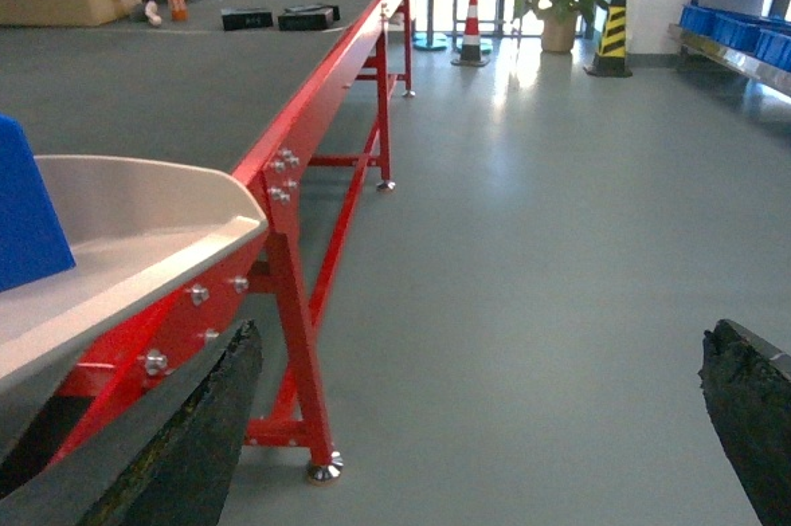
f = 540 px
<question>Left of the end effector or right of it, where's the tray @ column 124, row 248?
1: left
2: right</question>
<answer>1</answer>
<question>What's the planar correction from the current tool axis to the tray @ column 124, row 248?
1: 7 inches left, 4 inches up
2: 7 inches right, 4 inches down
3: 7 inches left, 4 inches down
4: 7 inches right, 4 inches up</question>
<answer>3</answer>
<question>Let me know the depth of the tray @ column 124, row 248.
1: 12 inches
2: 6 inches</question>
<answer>1</answer>
